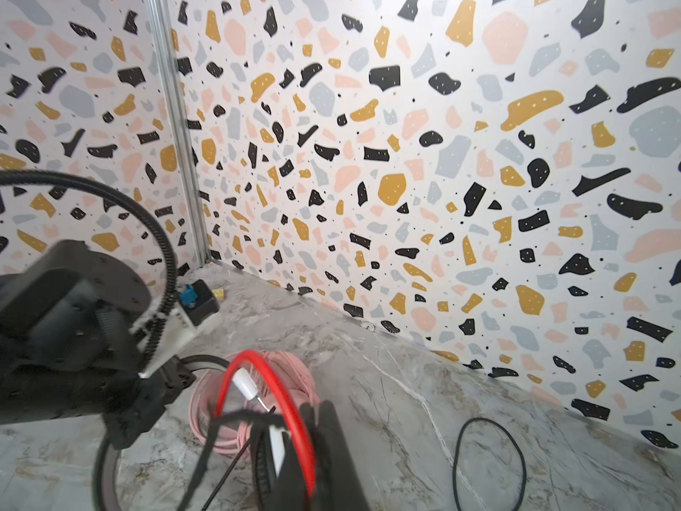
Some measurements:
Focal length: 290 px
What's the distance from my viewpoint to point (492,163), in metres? 0.504 m
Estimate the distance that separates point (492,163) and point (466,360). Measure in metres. 0.410 m
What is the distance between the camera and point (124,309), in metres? 0.189 m
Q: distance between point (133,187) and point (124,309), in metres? 0.645 m
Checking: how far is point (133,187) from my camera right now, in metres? 0.677 m
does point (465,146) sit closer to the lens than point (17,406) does No
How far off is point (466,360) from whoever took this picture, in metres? 0.682 m
